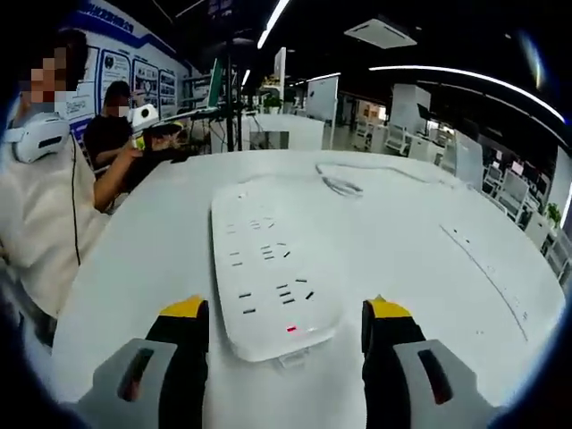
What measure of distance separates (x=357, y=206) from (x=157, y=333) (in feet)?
0.973

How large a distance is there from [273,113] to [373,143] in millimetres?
2392

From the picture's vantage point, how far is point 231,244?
0.149 metres

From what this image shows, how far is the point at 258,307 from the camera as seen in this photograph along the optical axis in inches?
3.96

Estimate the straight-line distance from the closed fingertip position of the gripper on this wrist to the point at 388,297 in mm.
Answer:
90

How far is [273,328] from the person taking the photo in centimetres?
9.0

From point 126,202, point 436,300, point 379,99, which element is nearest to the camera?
point 436,300

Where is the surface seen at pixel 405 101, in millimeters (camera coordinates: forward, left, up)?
(3998, -3599, 3484)

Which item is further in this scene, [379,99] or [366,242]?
[379,99]

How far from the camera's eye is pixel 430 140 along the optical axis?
309.1 centimetres

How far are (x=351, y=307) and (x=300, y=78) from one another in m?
5.712

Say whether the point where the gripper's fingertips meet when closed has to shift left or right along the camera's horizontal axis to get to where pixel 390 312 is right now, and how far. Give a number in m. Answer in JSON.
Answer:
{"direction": "right", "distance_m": 0.044}

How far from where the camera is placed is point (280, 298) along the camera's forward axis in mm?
107

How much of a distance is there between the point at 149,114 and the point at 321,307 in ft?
1.856

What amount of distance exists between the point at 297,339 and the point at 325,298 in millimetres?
31

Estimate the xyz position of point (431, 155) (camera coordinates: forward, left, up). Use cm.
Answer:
(248.9, -260.5, 109.9)

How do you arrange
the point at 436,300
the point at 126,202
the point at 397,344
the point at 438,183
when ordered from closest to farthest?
the point at 397,344 < the point at 436,300 < the point at 126,202 < the point at 438,183

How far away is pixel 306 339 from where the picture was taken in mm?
91

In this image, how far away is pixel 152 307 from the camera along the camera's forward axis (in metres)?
0.122

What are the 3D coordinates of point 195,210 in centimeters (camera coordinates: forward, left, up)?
(25.5, 13.2, 1.0)

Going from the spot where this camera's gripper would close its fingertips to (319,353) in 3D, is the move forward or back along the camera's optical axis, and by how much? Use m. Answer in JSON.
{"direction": "back", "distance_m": 0.020}

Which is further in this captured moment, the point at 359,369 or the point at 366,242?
the point at 366,242

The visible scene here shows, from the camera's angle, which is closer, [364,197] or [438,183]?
[364,197]

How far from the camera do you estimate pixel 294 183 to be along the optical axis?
0.347m

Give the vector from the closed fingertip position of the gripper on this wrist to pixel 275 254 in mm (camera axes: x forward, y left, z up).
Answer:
(12, 19, 28)

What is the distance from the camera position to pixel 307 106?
2.626 meters

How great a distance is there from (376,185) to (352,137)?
4977 millimetres
